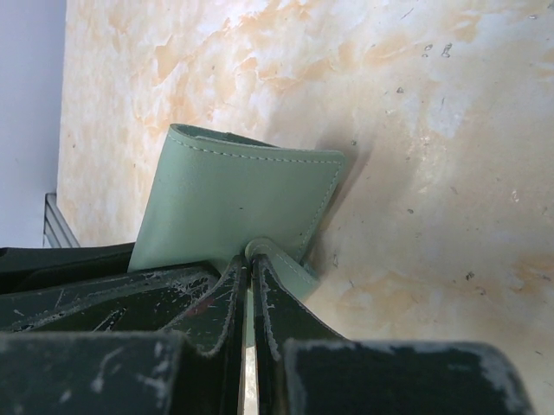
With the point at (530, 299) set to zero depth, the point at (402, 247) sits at 29 mm.
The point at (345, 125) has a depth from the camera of 155 mm.
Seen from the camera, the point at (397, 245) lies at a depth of 139 mm.
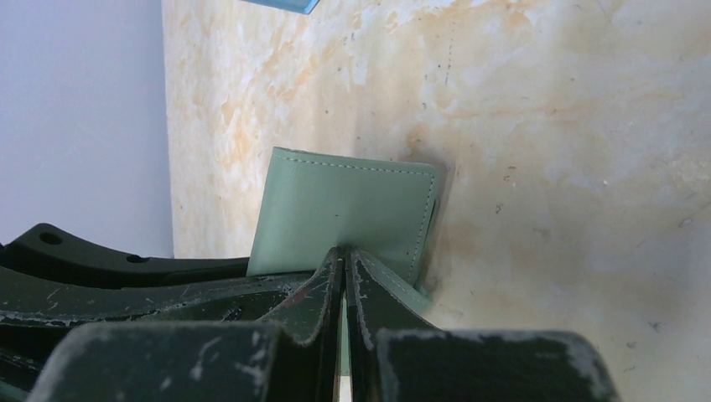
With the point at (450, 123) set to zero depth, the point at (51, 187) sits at 428 mm.
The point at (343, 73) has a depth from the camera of 203 mm.
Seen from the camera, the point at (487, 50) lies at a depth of 131 mm.
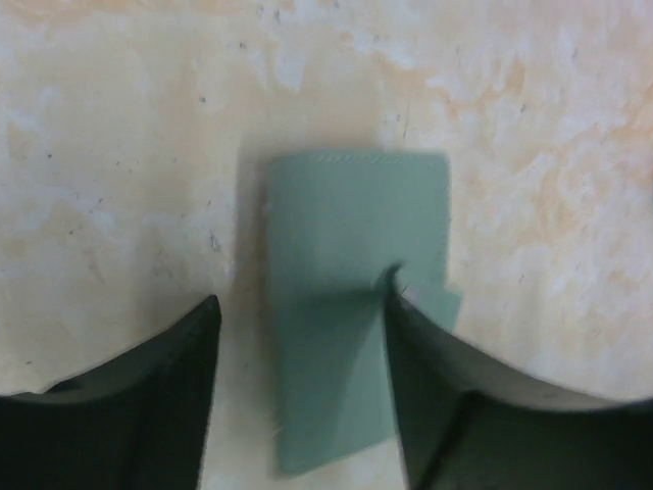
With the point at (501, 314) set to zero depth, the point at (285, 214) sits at -88 mm.
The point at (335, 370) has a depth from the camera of 159 mm.
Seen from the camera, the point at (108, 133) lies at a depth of 133 mm.
